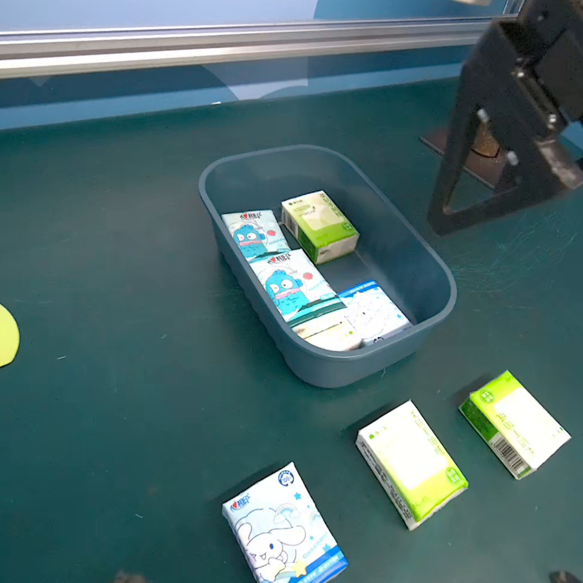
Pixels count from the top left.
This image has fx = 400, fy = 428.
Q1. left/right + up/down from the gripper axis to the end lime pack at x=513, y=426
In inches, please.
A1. right: 5.2 inches, down: 4.2 inches

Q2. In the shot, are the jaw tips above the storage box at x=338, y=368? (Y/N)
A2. N

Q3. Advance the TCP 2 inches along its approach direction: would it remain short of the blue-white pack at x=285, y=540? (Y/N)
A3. Y

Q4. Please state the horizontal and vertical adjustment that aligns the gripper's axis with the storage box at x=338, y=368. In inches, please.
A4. left: 0.2 inches, down: 2.4 inches

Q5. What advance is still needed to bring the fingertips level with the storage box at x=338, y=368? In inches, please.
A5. 7.9 inches

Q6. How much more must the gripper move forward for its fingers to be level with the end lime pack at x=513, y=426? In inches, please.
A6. 7.7 inches

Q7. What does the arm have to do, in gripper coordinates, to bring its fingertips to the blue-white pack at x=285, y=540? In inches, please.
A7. left: 1.5 inches, down: 4.7 inches, forward: 4.2 inches

